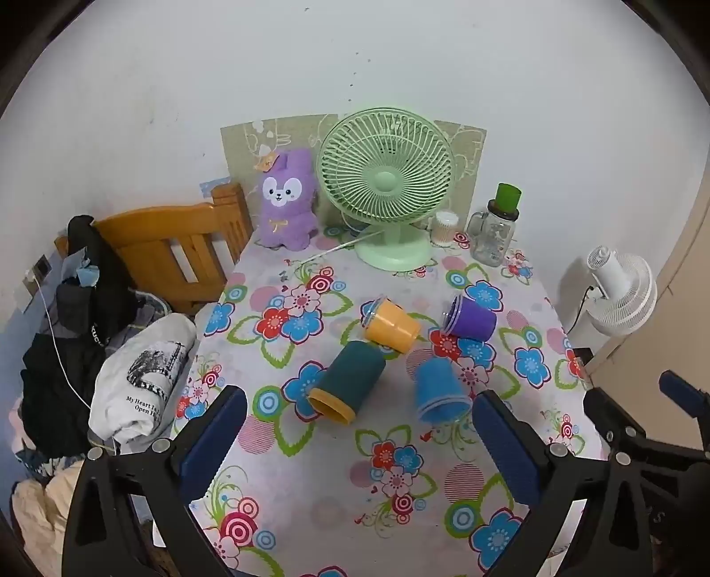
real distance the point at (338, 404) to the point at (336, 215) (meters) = 0.487
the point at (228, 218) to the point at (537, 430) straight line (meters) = 0.771
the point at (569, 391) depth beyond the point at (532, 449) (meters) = 0.293
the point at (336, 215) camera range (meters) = 0.654
